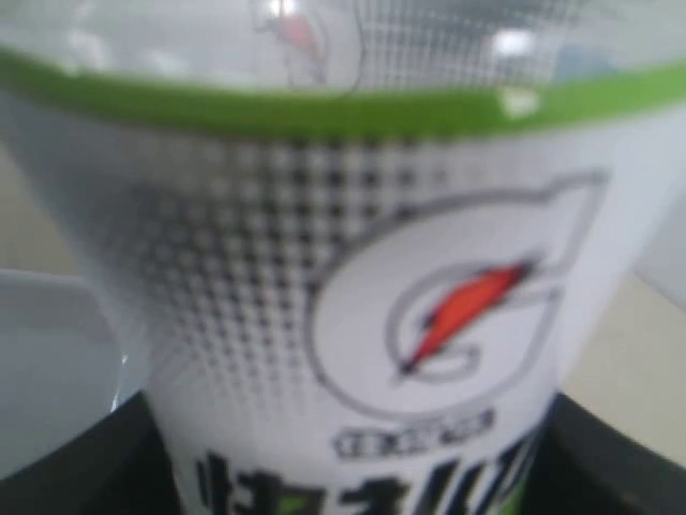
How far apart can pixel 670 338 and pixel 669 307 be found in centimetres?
3.4

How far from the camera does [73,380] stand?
17.6 cm

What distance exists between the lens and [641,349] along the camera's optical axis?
287mm

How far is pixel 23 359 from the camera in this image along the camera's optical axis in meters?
0.178

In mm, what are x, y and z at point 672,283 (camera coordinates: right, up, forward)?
(206, -28, 333)

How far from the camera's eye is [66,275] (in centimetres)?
21.1

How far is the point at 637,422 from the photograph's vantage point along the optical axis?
0.791 ft

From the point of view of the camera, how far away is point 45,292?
0.200 m

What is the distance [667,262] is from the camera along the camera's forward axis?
33.3 cm

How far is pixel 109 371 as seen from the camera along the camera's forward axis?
0.181m

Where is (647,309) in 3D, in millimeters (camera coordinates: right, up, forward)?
(185, -43, 322)

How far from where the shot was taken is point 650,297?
33.4 cm

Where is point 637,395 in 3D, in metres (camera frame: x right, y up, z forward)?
(0.142, -0.075, 0.256)

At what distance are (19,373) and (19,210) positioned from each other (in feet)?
0.296
